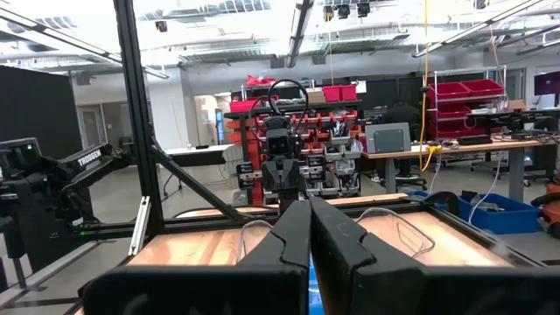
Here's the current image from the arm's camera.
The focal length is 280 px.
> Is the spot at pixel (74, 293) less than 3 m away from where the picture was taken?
yes
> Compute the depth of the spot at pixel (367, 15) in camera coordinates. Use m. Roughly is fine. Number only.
4.3
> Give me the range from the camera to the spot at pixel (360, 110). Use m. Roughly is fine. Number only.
2.3
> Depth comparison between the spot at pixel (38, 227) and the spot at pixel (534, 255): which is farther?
spot at pixel (38, 227)
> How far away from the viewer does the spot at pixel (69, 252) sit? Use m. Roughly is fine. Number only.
2.6
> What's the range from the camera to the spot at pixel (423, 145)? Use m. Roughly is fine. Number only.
2.3
